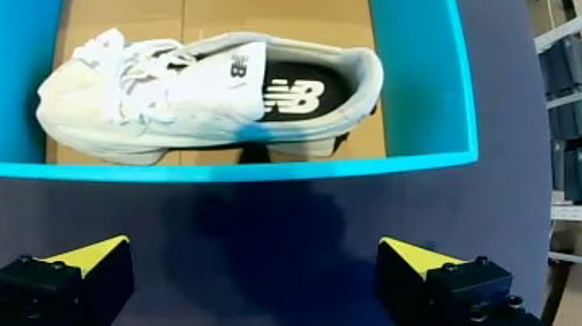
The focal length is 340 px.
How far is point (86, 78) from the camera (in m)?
0.247
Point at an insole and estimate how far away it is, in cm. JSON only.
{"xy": [300, 93], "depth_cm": 28.8}
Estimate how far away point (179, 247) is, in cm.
30.9
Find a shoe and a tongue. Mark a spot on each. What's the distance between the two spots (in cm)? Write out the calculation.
Shoe: pixel (124, 102), depth: about 23.4 cm
Tongue: pixel (221, 81), depth: about 21.7 cm
Difference across the image: about 7.4 cm
Depth difference = 23.4 - 21.7 = 1.7 cm
Total distance = sqrt(difference across the image^2 + depth difference^2) = sqrt(7.4^2 + 1.7^2) = 7.6 cm
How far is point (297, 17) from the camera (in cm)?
35.3
